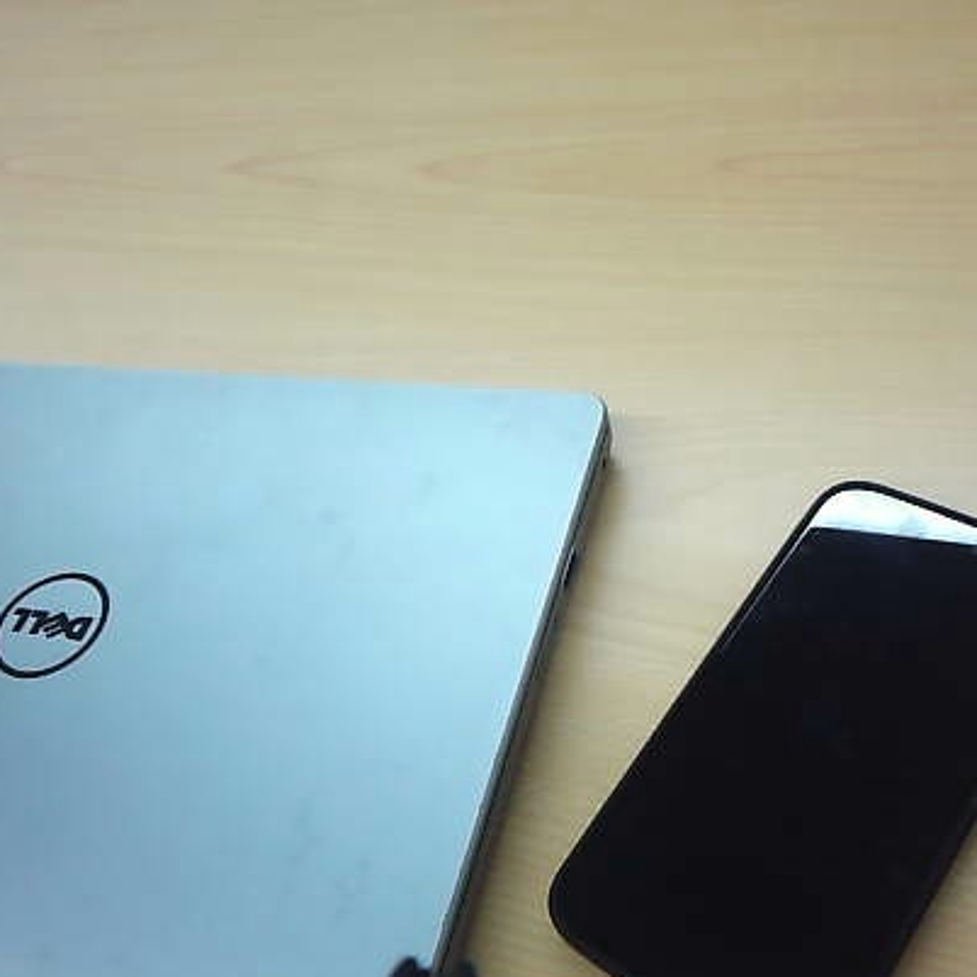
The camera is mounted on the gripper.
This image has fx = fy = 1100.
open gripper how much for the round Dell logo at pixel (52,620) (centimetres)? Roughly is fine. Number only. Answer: 4
